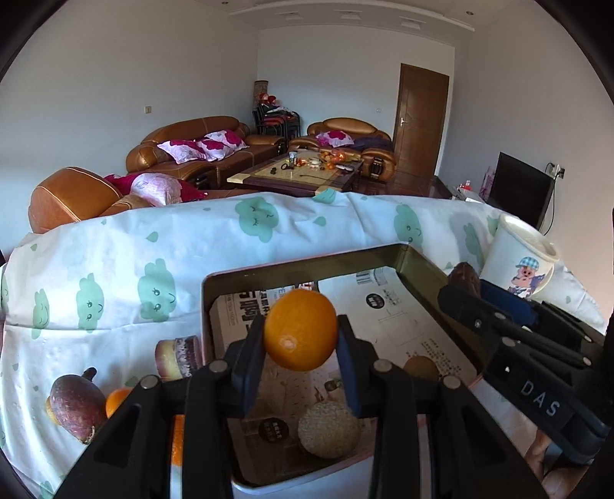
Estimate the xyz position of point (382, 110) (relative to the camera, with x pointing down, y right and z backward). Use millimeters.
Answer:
(-2632, 1416, -3256)

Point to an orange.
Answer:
(117, 399)

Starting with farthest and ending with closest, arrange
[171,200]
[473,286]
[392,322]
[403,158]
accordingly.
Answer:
[403,158]
[171,200]
[392,322]
[473,286]

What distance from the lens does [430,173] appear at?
363.5 centimetres

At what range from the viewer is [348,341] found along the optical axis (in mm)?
94

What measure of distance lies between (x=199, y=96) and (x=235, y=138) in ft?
2.955

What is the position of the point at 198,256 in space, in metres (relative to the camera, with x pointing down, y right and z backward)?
(-0.006, -0.096, -0.208)

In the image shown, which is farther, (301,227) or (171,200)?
(171,200)

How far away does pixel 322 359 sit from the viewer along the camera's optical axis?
0.324 feet

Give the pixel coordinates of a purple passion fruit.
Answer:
(75, 407)

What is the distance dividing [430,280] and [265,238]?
0.539 feet

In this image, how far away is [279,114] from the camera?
333.8 centimetres

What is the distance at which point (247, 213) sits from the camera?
228 mm

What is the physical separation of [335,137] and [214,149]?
5.856 feet

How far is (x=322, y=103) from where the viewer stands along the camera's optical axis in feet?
11.319

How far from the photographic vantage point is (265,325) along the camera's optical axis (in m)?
0.104

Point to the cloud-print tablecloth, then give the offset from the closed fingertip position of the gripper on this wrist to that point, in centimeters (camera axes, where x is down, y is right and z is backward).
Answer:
[115,276], offset (-2.0, -19.0, -5.7)

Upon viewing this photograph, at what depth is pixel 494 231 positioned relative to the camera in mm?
299

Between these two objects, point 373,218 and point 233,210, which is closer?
point 233,210

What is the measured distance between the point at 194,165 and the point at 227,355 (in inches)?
83.72
